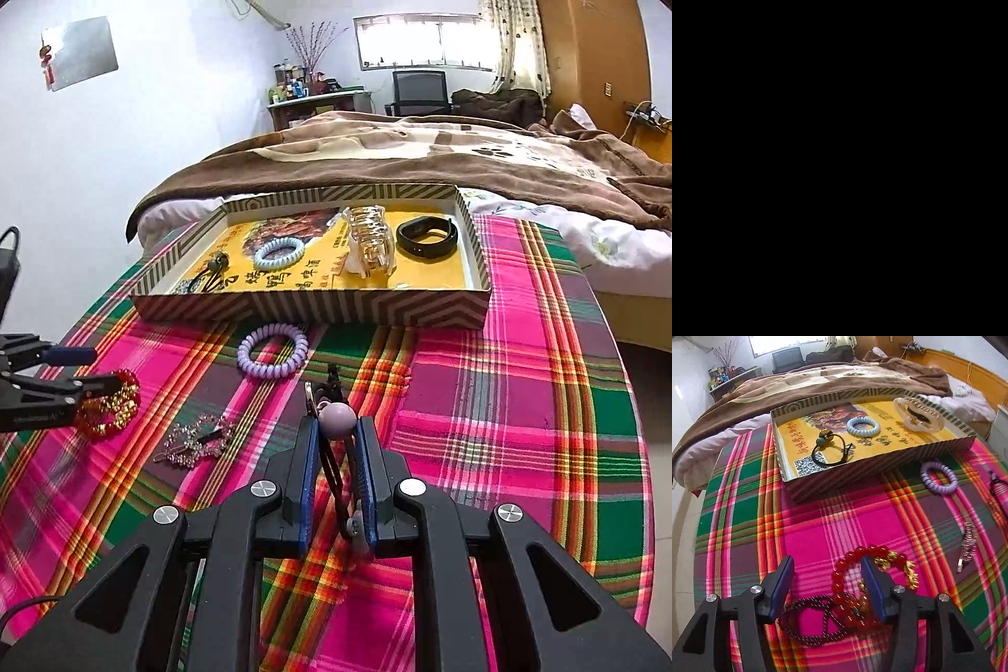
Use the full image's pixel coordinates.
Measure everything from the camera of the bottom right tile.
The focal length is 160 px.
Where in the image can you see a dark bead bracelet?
(809, 620)

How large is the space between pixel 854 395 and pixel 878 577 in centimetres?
35.5

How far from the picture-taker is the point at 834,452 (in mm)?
200

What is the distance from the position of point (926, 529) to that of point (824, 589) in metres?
0.11

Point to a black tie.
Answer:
(830,450)

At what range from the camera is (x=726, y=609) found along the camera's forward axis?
0.167ft

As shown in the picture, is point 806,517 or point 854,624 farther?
point 806,517

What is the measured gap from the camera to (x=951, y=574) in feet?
0.36

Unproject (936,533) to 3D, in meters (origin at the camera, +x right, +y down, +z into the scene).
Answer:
(0.095, 0.026, 0.134)

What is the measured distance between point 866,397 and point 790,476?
27.5cm

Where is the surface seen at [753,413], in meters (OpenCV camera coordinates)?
(-0.300, -0.334, 0.440)

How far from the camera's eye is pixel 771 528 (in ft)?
0.48

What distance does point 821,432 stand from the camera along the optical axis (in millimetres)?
206

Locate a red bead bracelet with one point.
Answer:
[850, 569]

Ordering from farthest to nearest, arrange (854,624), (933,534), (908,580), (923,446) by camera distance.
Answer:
(923,446), (933,534), (908,580), (854,624)

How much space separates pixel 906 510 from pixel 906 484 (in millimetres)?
36

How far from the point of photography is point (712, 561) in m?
0.13

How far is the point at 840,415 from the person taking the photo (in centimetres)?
26.7

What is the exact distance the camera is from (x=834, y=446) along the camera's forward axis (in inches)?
8.19

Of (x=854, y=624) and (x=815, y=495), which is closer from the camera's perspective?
(x=854, y=624)
